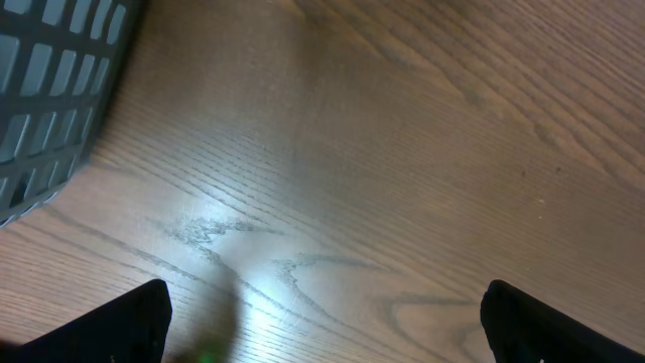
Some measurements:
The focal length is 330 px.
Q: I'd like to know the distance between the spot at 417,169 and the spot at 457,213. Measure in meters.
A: 0.063 meters
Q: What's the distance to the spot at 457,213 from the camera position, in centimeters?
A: 32.7 centimeters
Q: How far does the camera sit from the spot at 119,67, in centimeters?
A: 26.0 centimeters
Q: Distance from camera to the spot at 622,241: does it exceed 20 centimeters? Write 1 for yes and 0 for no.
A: 1
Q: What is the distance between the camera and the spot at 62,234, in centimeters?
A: 28.5 centimeters
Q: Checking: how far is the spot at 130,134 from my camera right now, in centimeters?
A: 27.4 centimeters
